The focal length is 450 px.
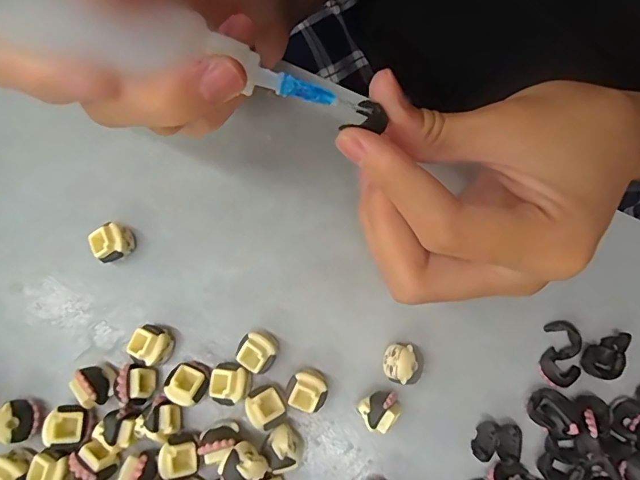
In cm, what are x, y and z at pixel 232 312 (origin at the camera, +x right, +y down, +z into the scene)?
(-3.9, 3.2, 19.6)

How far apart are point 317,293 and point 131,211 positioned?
0.093 metres

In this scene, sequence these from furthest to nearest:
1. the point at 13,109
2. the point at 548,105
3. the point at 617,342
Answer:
the point at 13,109 → the point at 617,342 → the point at 548,105

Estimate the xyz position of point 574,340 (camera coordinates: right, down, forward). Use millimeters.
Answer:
(108, 43, 187)

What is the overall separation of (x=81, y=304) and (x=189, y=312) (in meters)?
0.048

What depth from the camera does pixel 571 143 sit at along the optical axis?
149 millimetres

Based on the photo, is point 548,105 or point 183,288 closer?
point 548,105

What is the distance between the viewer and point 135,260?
0.201m

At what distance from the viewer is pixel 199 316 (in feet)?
0.643

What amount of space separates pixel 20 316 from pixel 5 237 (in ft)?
0.120

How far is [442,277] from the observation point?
14.7 centimetres

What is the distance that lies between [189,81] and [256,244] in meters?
0.092

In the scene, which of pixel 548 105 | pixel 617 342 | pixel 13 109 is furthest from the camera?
pixel 13 109

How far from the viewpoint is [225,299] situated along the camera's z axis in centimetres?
19.7

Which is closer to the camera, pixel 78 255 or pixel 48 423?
pixel 48 423

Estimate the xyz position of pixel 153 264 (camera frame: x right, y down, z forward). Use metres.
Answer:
(-0.075, 0.011, 0.201)

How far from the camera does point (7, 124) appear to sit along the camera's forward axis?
0.215 m

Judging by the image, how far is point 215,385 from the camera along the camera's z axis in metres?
0.179

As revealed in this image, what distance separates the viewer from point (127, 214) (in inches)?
8.06

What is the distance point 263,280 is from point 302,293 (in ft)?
0.061

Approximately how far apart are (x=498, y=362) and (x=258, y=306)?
0.107m

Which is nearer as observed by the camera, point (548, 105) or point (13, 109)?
point (548, 105)

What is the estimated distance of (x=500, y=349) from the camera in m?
0.194
